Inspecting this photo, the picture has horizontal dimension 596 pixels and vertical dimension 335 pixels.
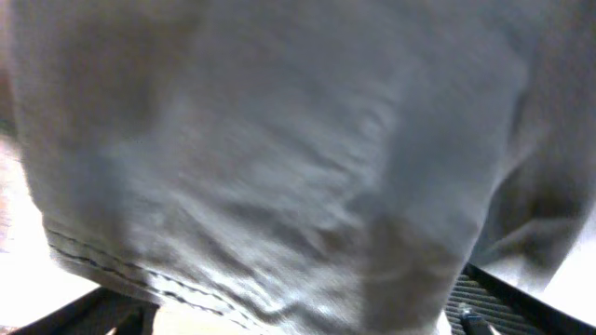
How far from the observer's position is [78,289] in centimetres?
9.6

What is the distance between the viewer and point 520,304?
0.063 metres

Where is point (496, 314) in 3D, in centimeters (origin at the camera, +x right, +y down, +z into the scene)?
(4.4, 3.3, 6.8)

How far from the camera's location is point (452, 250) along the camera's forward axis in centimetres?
7.6

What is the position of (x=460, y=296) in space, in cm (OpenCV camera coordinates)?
(4.4, 3.5, 8.2)

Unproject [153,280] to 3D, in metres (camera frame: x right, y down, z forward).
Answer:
(-0.035, 0.027, 0.072)

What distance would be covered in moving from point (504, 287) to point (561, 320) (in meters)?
0.013

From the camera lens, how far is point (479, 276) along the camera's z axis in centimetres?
7.6

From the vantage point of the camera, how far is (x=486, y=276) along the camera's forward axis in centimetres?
7.5

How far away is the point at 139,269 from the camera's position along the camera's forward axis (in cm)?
7.1

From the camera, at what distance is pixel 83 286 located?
9.5 cm

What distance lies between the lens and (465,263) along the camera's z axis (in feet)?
0.263

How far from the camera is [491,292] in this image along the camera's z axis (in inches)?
2.76
